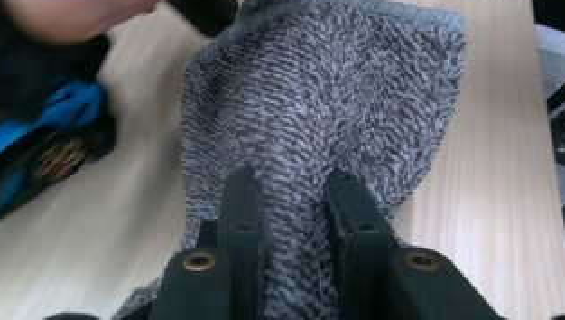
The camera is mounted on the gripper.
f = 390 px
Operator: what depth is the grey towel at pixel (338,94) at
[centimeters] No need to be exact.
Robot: About 9 centimeters.
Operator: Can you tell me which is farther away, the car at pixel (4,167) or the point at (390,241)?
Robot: The car at pixel (4,167).
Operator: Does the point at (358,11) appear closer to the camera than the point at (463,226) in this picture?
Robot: Yes.
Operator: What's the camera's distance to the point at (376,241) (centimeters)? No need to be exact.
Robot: About 7 centimeters.
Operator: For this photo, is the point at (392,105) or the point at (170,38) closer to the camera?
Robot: The point at (392,105).
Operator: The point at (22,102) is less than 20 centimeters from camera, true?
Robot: Yes.
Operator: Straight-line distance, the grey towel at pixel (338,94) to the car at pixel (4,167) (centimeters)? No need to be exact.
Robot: About 10 centimeters.
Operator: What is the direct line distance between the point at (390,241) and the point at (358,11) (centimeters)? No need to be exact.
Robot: About 6 centimeters.
